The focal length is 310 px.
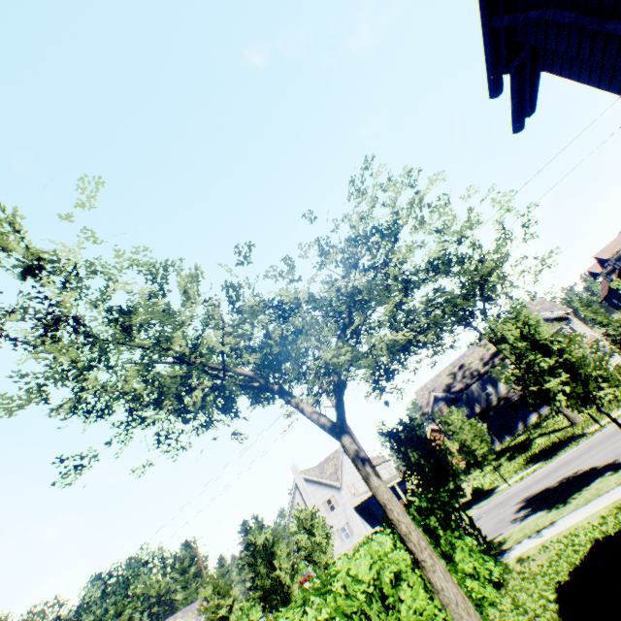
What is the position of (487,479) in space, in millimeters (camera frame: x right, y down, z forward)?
(15746, 15056, 27609)

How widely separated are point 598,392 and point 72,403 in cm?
1982

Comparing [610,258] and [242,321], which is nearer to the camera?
[242,321]

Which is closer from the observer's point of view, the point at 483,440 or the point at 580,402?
the point at 580,402

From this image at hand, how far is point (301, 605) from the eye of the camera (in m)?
6.16

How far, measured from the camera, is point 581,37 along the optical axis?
160 inches

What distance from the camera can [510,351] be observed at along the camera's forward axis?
14.1 m

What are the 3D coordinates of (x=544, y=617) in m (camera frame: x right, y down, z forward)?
(4.51, 5.91, 5.97)

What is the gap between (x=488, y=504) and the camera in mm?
21328

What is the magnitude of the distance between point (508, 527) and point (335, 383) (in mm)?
12665

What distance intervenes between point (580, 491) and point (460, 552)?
24.6 ft

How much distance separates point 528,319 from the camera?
12.7m

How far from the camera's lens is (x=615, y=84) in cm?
480

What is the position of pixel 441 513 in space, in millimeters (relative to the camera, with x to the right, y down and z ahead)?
(4334, 6751, 10312)

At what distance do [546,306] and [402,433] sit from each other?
114ft

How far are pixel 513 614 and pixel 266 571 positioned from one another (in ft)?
59.2

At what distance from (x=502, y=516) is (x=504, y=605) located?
11524 millimetres

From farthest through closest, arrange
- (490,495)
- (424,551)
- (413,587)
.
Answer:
(490,495), (424,551), (413,587)

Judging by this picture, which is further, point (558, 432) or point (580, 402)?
point (558, 432)

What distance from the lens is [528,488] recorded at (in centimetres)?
1848

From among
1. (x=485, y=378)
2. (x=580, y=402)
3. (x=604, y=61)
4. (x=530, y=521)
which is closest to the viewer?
(x=604, y=61)

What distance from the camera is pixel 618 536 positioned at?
8164 mm

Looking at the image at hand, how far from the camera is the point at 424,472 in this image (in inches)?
571
